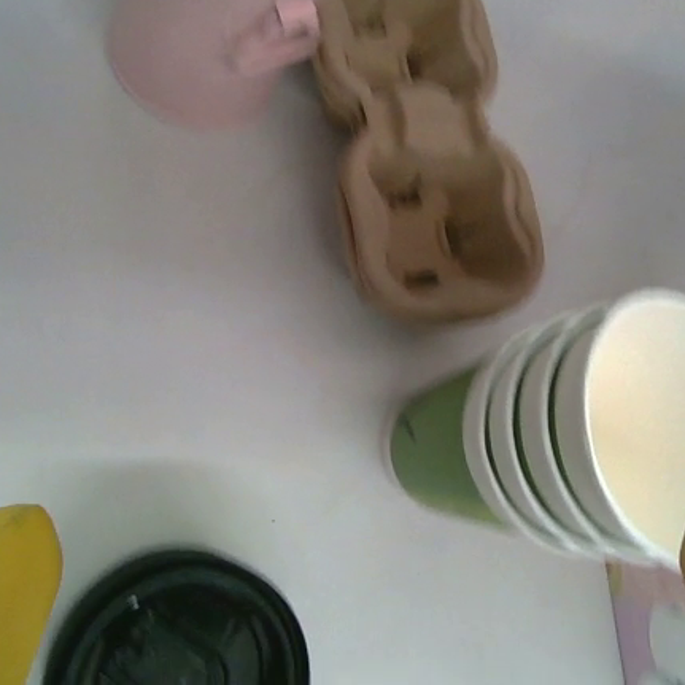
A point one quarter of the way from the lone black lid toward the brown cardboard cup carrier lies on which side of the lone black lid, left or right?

right

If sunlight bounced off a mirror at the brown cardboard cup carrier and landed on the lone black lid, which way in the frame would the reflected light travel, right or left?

left

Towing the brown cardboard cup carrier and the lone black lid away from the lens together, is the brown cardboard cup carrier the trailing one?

no

